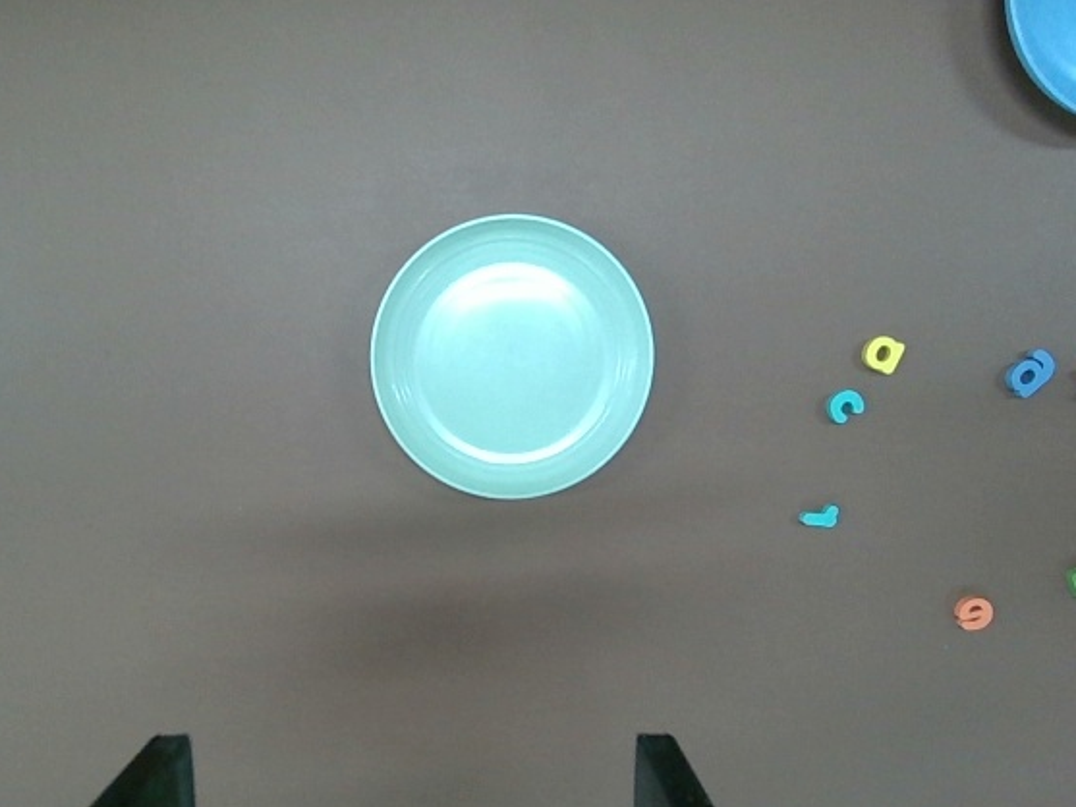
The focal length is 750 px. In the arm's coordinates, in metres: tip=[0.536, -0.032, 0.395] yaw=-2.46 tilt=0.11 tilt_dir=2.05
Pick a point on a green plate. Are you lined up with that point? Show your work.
Green plate: pixel (510, 333)
Spot straight below the gripper: (461, 449)
Error right in the image: about 0.037 m
Error up in the image: about 0.083 m
Image right, in the arm's axes = (cos(yaw), sin(yaw)) = (cos(-2.46), sin(-2.46)) = (-0.777, -0.630)
Image up, in the arm's axes = (-sin(yaw), cos(yaw)) = (0.630, -0.777)
Move = error right * image right + error up * image up = 0.037 * (-0.777, -0.630) + 0.083 * (0.630, -0.777) = (0.024, -0.088) m
Goal = tip + move = (0.536, -0.032) + (0.024, -0.088) = (0.560, -0.120) m
Length of the move = sqrt(0.024^2 + (-0.088)^2) = 0.091 m
Lined up (within 0.02 m)? 0.091 >= 0.02, so no
